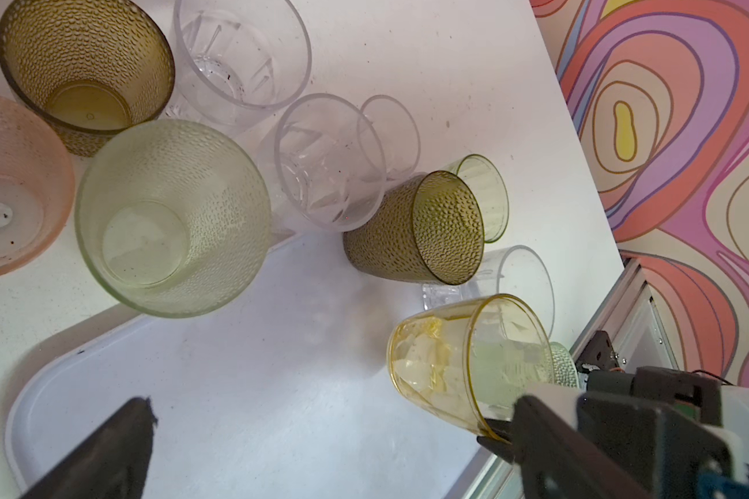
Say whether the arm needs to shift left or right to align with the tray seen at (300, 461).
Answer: left
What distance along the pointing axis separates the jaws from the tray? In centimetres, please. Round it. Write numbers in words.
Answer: eleven centimetres
